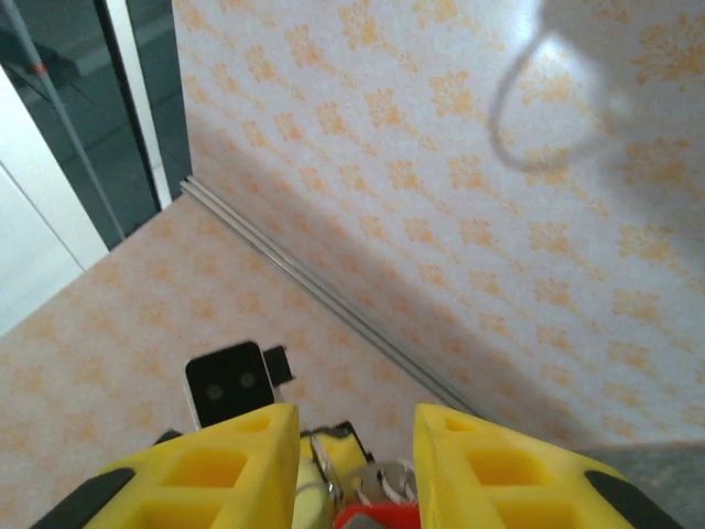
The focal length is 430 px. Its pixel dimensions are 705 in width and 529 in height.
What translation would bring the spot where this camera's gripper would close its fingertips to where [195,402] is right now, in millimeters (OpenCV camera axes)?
(-84, 38, 129)

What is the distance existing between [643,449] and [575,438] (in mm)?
131

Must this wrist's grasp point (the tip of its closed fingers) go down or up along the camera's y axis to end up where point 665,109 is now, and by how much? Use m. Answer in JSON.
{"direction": "up", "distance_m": 0.155}

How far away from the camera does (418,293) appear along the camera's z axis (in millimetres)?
739

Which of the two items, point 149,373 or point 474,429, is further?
point 149,373

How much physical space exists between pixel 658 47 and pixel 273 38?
40.8 cm

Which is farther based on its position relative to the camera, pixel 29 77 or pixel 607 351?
pixel 29 77

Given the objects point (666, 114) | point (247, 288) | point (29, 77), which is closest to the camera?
point (666, 114)

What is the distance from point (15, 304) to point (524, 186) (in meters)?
2.952

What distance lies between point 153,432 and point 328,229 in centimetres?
47.3

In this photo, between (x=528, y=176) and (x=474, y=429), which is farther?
(x=528, y=176)

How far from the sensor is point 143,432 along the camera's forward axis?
2.458 ft

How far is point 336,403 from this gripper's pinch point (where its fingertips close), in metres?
0.804

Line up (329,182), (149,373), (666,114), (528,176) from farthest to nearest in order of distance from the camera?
(149,373)
(329,182)
(528,176)
(666,114)

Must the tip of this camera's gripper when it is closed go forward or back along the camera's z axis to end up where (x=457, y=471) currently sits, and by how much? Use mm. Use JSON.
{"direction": "back", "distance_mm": 30}

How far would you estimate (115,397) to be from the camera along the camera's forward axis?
2.493 feet

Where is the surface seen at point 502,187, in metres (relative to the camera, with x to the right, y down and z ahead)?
(0.164, -0.082, 0.483)

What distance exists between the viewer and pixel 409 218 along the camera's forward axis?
2.023 feet

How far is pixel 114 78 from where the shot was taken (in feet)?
8.464

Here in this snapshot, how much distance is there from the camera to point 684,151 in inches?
13.80

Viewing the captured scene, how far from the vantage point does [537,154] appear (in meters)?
0.431

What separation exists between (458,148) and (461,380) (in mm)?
543

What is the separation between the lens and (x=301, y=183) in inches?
28.19

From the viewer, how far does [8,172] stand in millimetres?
1930

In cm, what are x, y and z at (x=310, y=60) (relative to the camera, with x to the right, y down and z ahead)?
(-5.7, -24.4, 52.0)

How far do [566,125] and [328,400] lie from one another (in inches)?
26.06

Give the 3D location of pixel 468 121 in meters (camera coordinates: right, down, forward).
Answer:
(0.117, -0.146, 0.450)
